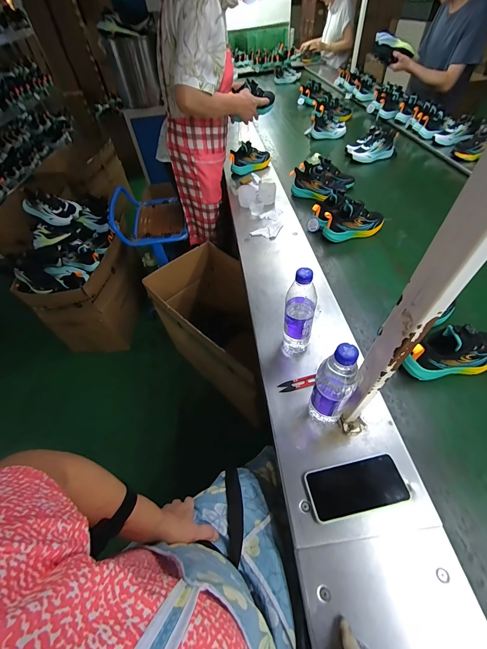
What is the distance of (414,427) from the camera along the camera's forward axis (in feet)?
1.741

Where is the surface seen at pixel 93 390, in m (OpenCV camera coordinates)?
(-0.803, 0.355, 1.419)

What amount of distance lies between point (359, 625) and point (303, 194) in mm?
1188

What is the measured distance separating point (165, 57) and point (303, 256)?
2.525ft

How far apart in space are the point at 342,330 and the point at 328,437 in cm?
27.6

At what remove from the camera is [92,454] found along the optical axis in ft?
4.062

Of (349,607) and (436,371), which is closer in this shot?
(349,607)

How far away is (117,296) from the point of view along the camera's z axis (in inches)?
53.12

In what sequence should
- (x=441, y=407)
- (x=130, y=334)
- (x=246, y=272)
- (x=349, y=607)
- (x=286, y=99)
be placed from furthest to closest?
(x=286, y=99) > (x=130, y=334) > (x=246, y=272) > (x=441, y=407) > (x=349, y=607)

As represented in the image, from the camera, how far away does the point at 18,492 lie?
20.6 cm

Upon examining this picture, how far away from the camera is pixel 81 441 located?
4.177ft

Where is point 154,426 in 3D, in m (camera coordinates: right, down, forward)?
(-0.437, 0.504, 1.304)

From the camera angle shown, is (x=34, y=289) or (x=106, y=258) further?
(x=106, y=258)

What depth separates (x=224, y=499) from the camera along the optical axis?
1.670 feet

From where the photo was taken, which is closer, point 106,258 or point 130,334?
point 106,258

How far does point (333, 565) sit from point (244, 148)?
1.390 metres

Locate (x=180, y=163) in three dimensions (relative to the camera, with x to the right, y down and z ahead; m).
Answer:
(-0.246, -0.627, 1.033)

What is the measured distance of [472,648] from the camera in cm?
34.3

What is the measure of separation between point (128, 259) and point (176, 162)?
0.623 meters

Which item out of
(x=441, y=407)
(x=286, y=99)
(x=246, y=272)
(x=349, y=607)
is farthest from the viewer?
(x=286, y=99)

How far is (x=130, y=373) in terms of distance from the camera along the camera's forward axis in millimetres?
1433

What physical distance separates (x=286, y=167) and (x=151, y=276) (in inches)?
37.82

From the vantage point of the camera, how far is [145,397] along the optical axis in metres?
1.380
